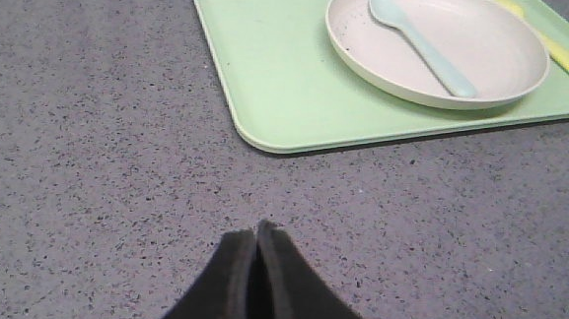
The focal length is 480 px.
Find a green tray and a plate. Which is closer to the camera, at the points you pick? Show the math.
Green tray: at (296, 100), depth: about 39.4 cm
Plate: at (486, 41), depth: about 47.1 cm
Depths: 39.4 < 47.1
Closer to the camera: green tray
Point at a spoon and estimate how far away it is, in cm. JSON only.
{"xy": [384, 7], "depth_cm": 48.5}
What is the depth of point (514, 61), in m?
0.445
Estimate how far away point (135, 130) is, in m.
0.356
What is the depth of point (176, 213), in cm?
30.9
